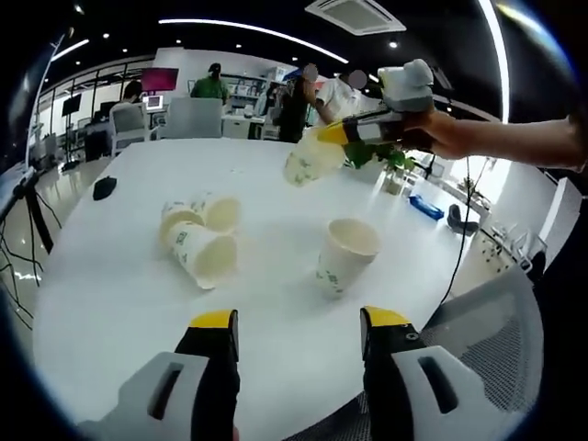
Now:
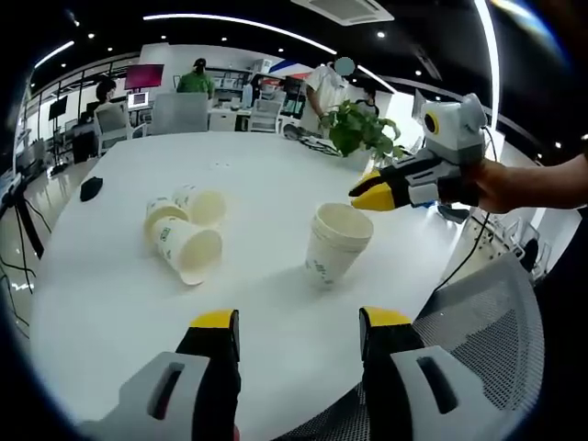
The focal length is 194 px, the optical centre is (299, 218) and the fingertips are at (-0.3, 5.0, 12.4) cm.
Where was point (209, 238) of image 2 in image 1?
[226, 245]
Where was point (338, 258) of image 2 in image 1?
[348, 268]
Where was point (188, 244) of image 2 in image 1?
[205, 249]
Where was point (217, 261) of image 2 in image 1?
[232, 267]
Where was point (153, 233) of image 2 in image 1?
[169, 237]
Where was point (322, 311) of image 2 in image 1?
[330, 320]
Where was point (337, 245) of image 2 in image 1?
[348, 256]
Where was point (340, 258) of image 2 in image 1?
[350, 268]
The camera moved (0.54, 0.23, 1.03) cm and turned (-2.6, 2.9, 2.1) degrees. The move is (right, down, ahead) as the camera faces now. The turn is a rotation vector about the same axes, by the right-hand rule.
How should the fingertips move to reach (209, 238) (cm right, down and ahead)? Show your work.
Match in image 1: (226, 245)
Lens distortion: small
With the camera's turn undone = (226, 245) rotated by (2.6, -2.9, -2.1) degrees = (216, 239)
Parallax in x = 216 − 209 = 7 px, too small to triangulate
Estimated depth ≈ 20.9 cm
Right of the camera ≈ -10.5 cm
Down from the camera ≈ 2.3 cm
Offset = (right, down, depth) − fingertips = (-10.5, 2.3, 20.9) − (-0.3, 5.0, 12.4) = (-10.2, -2.7, 8.5) cm
Between the fingers? no
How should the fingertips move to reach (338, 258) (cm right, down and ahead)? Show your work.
Match in image 1: (348, 268)
Lens distortion: small
With the camera's turn undone = (348, 268) rotated by (2.6, -2.9, -2.1) degrees = (339, 257)
Parallax in x = 339 − 338 = 1 px, too small to triangulate
Estimated depth ≈ 20.5 cm
Right of the camera ≈ 4.3 cm
Down from the camera ≈ 4.4 cm
Offset = (right, down, depth) − fingertips = (4.3, 4.4, 20.5) − (-0.3, 5.0, 12.4) = (4.6, -0.6, 8.1) cm
Between the fingers? no
